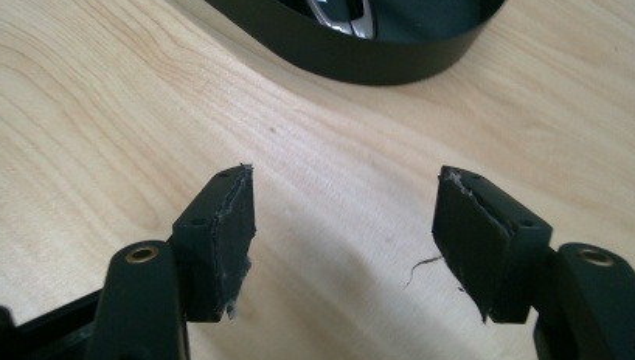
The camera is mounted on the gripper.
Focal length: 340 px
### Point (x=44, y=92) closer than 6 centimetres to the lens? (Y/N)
N

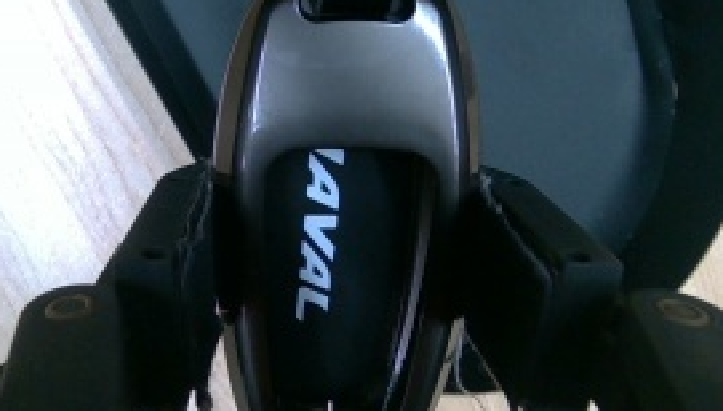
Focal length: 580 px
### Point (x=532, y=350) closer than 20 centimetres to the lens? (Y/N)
Y

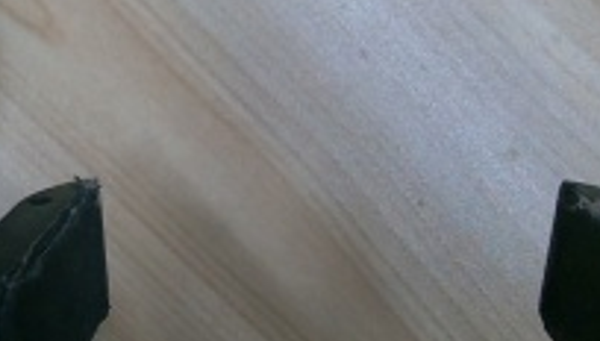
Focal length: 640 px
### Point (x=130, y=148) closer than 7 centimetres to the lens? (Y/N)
N

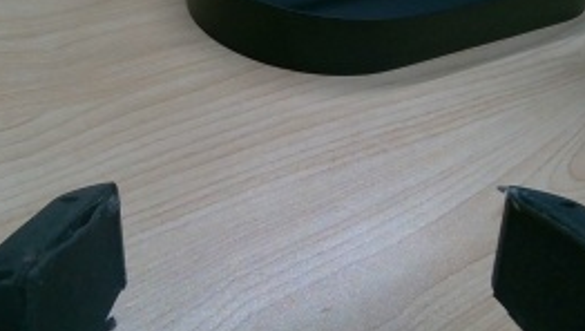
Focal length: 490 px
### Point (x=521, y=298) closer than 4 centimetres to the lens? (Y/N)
N

